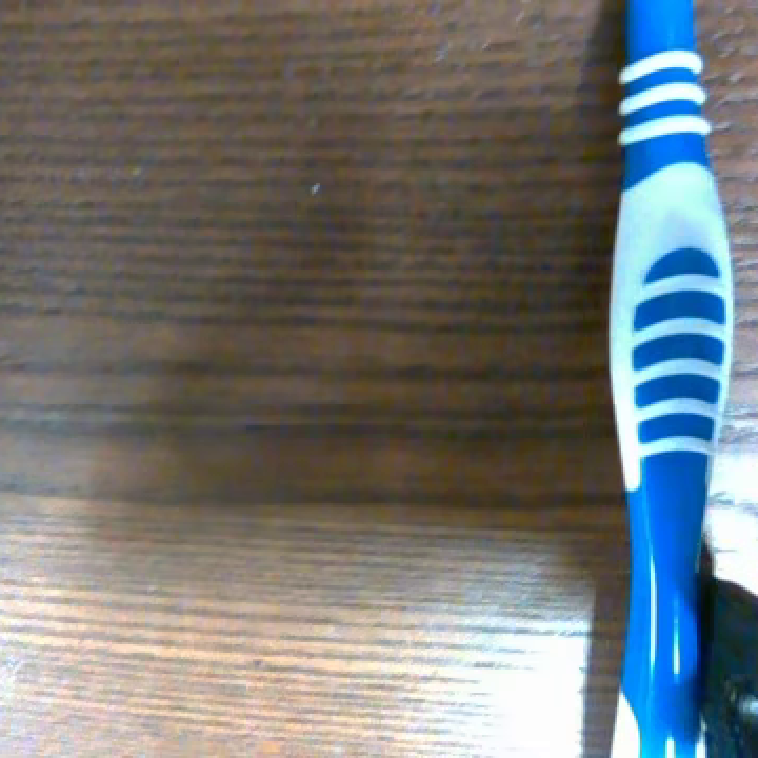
Across and up/down, how far is the blue-and-white toothbrush at [672, 312] from where the TCP is pointing? Measure in inches. right 1.7; up 1.8
Depth to the blue-and-white toothbrush at [672, 312], please. Measure in inches. 3.1
